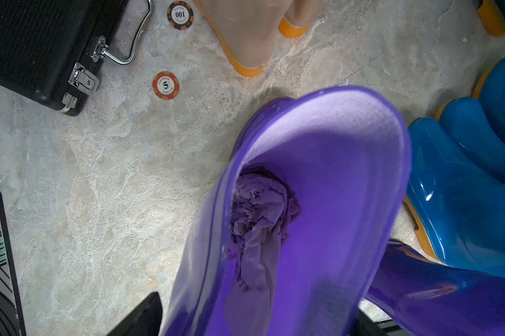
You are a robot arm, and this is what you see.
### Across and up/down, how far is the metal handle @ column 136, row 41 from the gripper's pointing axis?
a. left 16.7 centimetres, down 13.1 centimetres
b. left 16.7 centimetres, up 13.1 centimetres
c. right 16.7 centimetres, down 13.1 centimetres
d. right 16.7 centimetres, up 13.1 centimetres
b. left 16.7 centimetres, up 13.1 centimetres

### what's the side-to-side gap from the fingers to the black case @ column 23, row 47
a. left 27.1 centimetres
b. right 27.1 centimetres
a. left 27.1 centimetres

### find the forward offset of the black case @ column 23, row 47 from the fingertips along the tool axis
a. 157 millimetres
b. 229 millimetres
b. 229 millimetres

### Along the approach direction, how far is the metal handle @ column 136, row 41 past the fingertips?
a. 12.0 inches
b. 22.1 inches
a. 12.0 inches

